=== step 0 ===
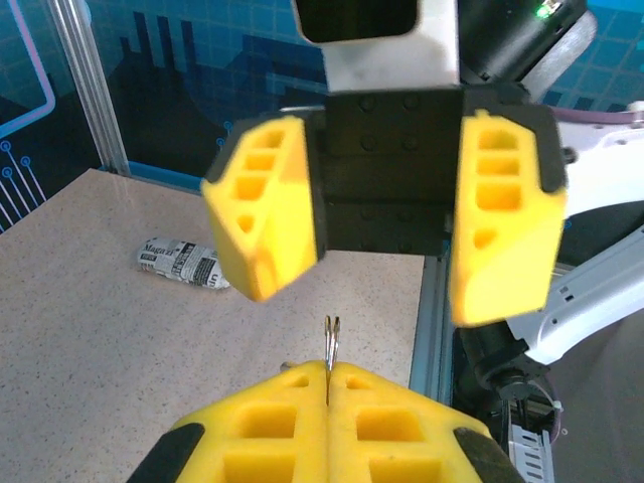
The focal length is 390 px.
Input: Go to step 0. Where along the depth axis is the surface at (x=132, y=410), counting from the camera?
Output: 46.7 centimetres
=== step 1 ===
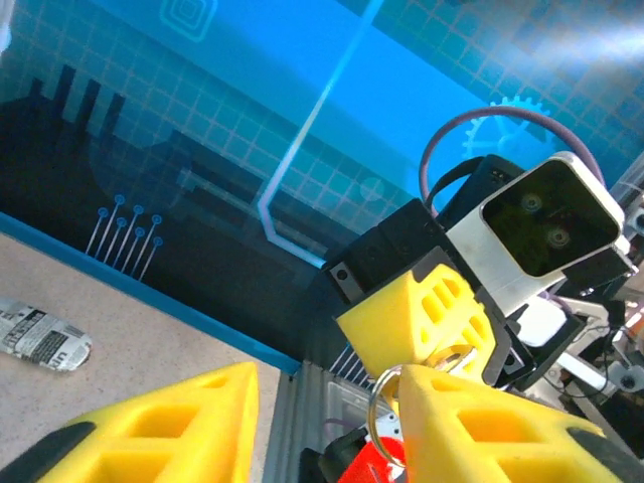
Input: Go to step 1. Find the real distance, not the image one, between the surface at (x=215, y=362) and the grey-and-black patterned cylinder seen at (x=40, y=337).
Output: 27.3 centimetres
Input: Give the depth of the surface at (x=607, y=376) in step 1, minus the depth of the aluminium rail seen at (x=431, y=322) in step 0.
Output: 10.2 centimetres
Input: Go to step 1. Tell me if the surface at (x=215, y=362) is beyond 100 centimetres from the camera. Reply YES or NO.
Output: NO
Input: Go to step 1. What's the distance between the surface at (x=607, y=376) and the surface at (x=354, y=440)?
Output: 52.8 centimetres
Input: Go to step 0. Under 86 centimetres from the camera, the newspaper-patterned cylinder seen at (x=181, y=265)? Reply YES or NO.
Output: YES
